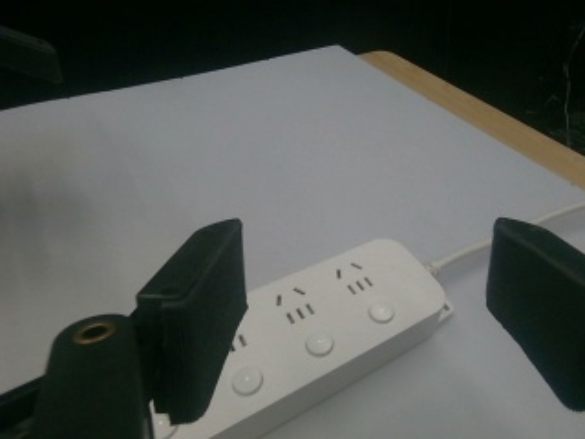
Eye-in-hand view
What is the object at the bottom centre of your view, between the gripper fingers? It is a white power strip with sockets and round buttons.
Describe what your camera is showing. A white power strip with a cord lies on a pale-topped table between two dark gripper fingers.
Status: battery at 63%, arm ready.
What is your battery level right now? 63%
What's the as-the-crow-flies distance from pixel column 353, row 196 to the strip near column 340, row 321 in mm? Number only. 154
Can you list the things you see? Power strip, cord, table, gripper fingers
